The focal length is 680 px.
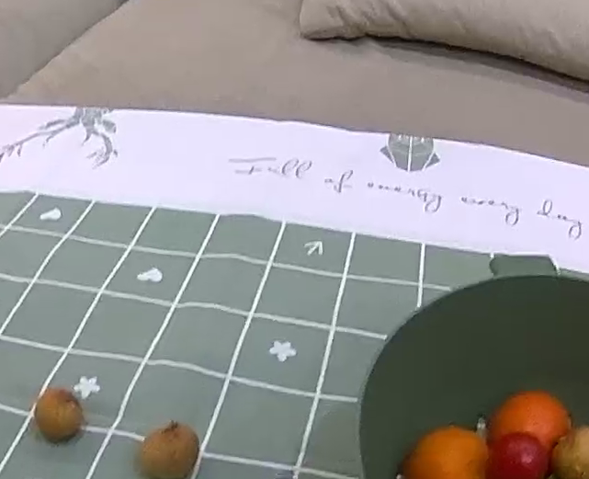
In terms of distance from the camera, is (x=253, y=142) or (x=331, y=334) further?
(x=253, y=142)

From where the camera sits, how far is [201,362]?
0.364 metres

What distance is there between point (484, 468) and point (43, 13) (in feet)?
2.580

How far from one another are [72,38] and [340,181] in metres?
0.510

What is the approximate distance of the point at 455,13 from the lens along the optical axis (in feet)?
2.212

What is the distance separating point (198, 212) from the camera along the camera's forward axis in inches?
18.99

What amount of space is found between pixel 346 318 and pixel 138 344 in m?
0.120

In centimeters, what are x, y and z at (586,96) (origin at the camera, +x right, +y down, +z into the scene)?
(30.8, -15.4, 66.6)

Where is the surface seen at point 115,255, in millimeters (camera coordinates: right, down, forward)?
(-116, 9, 440)

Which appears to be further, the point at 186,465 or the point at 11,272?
the point at 11,272

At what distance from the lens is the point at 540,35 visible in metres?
0.656

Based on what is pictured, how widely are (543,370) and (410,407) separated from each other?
81 mm

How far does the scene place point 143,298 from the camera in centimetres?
40.7

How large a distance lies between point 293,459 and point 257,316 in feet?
0.331

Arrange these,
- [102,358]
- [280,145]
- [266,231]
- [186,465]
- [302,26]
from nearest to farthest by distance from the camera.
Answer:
[186,465] < [102,358] < [266,231] < [280,145] < [302,26]

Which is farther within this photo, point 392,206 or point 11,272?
point 392,206

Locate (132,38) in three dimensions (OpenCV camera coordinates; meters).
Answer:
(-0.180, -0.238, 0.767)

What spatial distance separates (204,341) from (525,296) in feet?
0.575

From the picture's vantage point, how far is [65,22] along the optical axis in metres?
0.847

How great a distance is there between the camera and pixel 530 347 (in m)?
0.316

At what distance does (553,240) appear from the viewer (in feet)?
1.546

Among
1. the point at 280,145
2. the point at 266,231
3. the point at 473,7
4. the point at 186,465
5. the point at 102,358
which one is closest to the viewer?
the point at 186,465

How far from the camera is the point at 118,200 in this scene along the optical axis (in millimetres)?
494
